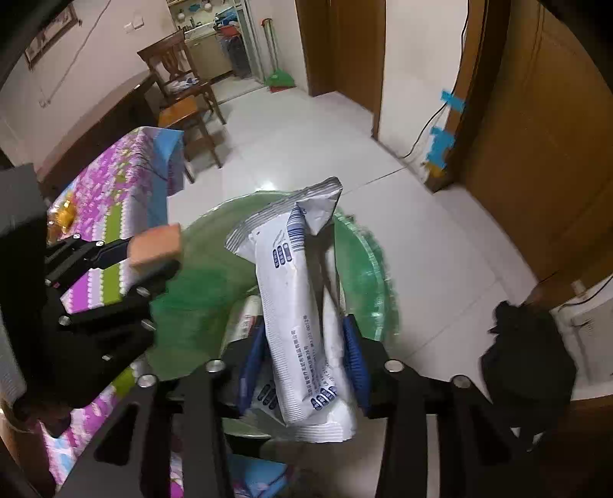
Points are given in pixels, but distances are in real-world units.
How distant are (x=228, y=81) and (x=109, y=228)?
3.08m

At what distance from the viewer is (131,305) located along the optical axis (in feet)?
0.41

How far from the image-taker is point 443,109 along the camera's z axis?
754 mm

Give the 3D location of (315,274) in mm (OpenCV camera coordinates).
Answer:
(4, 7, 114)

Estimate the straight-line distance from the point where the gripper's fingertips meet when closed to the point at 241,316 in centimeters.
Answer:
22.7

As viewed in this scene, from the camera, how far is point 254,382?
7.8 centimetres

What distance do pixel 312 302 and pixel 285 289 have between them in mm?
13

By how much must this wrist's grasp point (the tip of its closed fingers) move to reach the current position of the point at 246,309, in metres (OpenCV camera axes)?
(-0.091, 0.035, 0.207)

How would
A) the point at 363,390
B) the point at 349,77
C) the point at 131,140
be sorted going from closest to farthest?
the point at 363,390 → the point at 131,140 → the point at 349,77

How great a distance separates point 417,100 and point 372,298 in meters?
1.14

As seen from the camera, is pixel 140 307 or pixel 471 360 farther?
pixel 471 360

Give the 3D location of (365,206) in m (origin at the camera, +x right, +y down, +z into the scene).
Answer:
(0.295, -0.276, 1.144)

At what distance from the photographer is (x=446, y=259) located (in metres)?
0.97

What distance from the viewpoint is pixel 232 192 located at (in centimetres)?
129.7

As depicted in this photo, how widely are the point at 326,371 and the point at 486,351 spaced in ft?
3.53

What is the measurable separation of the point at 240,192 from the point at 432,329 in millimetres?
1219

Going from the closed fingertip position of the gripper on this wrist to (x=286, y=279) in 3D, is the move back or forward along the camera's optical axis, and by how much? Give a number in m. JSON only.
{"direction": "back", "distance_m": 0.024}

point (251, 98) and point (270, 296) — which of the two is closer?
point (270, 296)

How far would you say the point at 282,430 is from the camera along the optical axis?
0.09 meters

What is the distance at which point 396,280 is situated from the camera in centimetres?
96.2

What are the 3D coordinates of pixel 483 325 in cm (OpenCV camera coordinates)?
(79.3, 29.1, 81.1)

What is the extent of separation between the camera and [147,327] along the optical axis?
0.13m

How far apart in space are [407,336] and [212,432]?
0.95 meters

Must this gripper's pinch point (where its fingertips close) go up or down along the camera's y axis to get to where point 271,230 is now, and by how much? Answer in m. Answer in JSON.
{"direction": "up", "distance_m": 0.053}

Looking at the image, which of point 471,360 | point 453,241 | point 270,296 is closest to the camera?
point 270,296

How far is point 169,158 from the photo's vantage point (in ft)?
1.70

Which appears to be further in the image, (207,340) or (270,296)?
(207,340)
